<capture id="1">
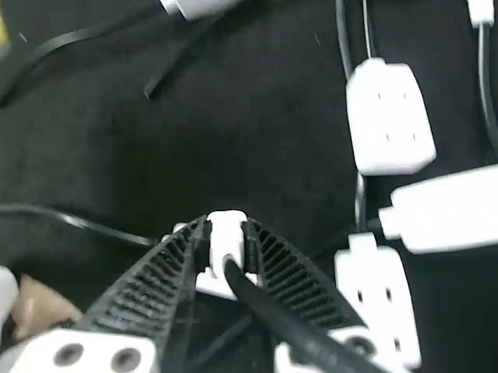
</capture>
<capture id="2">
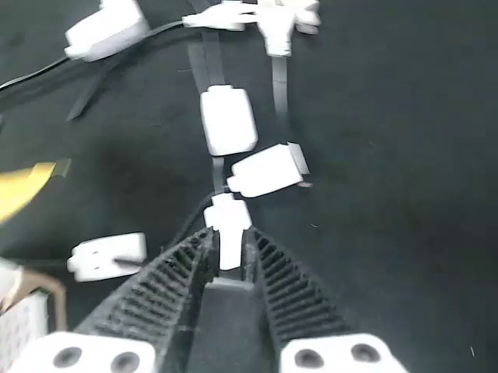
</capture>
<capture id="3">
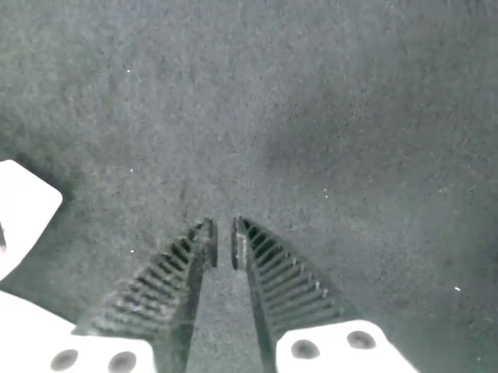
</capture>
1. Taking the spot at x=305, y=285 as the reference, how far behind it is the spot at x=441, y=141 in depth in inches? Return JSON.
{"result_in": 2.3}
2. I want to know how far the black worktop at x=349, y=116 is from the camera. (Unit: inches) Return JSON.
{"result_in": 6.0}
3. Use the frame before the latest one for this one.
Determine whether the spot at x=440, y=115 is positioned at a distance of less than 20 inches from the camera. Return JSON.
{"result": true}
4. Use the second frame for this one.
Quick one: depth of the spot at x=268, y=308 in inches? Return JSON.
{"result_in": 3.5}
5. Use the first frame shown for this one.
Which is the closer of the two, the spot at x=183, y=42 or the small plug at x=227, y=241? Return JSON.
{"result": "small plug at x=227, y=241"}
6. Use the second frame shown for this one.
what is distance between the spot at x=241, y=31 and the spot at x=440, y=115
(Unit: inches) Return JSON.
{"result_in": 6.8}
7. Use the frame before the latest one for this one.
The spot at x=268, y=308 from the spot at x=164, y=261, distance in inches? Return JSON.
{"result_in": 1.4}
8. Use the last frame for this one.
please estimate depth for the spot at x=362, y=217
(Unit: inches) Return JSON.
{"result_in": 6.3}
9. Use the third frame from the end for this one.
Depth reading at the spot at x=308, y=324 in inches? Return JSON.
{"result_in": 3.2}
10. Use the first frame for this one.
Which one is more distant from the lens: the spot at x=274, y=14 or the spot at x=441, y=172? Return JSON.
{"result": "spot at x=274, y=14"}
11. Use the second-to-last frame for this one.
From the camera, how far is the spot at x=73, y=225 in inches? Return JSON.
{"result_in": 11.7}
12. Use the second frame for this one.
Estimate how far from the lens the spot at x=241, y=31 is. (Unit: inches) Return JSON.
{"result_in": 11.6}
